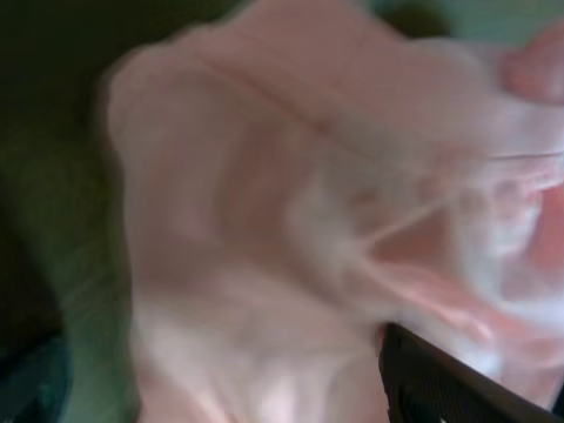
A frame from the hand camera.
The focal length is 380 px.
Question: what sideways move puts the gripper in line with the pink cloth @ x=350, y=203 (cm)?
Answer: Right by 3.8 cm.

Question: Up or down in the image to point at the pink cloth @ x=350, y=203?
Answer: Up.

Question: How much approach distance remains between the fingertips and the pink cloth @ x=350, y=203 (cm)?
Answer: ~3.4 cm.

